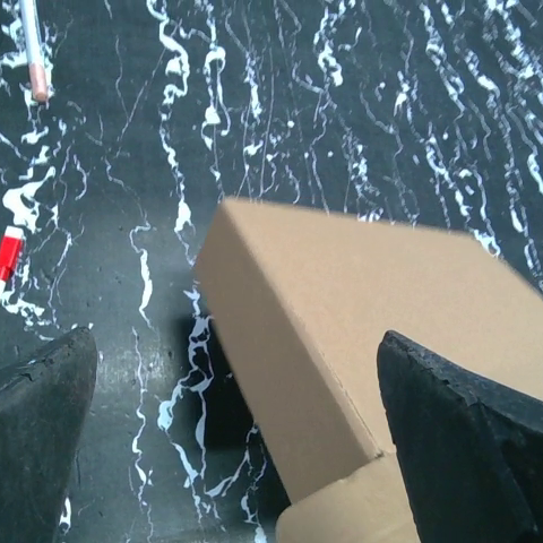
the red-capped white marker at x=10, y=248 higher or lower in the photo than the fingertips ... higher
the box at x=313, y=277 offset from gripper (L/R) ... right by 4.1 cm
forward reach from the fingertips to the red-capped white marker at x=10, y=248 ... 15.8 cm
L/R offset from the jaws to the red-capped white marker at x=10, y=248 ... left by 16.5 cm
